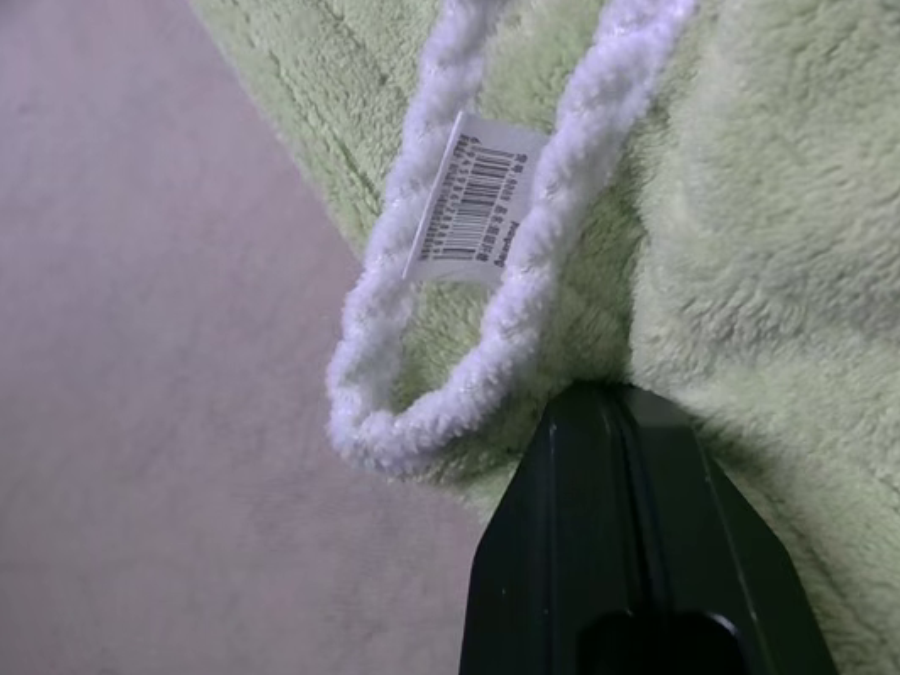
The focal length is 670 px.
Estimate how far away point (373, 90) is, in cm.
10.2
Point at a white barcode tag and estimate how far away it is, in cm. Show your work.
Location: (469, 193)
Edges: (450, 282), (505, 124)
Span in the image = √((505 - 450)² + (282 - 124)²) = 167 px
Physical span ≈ 2.1 cm
Depth = focal length · physical span / span in the image = 670 · 2.1 / 167 = 8.4 cm
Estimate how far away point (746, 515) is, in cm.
6.9
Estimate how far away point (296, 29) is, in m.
0.108
